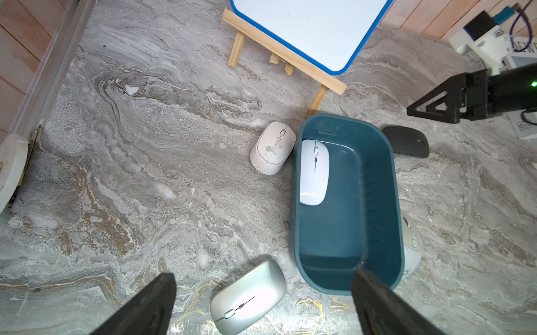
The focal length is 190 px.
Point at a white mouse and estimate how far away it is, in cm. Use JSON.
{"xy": [316, 157], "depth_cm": 31.0}
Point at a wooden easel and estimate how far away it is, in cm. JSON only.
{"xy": [282, 52], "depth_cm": 29.0}
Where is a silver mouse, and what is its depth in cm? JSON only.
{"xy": [241, 304], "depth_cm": 25.4}
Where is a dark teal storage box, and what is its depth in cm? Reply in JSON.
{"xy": [345, 235], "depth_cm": 31.8}
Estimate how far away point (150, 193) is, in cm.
28.2
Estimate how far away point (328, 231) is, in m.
0.32
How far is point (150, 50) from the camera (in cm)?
34.2
